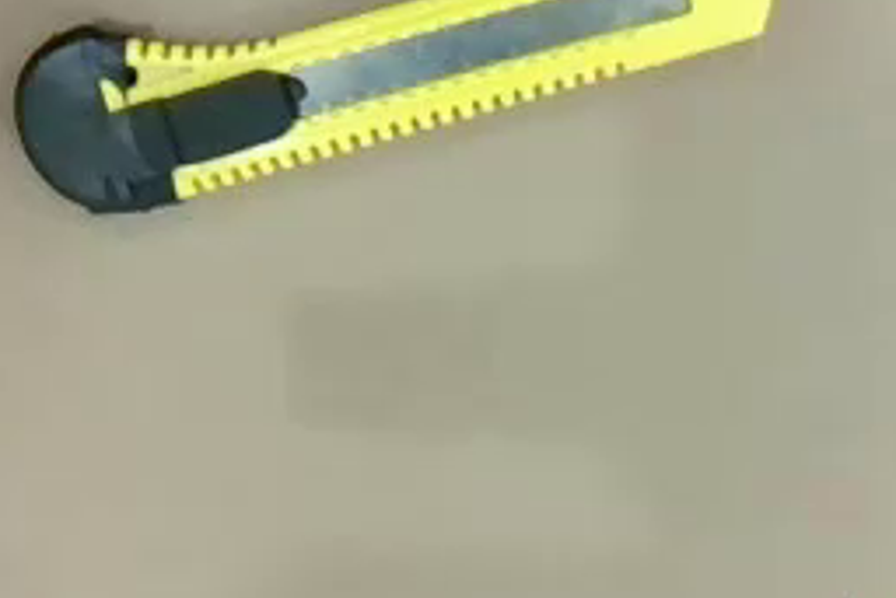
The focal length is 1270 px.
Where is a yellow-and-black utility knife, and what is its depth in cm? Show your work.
Position in the image: (134, 124)
Endpoints: (23, 133), (768, 9)
Size in the image = sqrt((768 - 23)^2 + (133 - 9)^2) = 755 px
Real size: about 14.5 cm
Depth = focal length * real size / size in the image = 1270 * 14.5 / 755 = 24.4 cm
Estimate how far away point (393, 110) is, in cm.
23.5
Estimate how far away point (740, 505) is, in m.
0.268
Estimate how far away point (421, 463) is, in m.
0.265
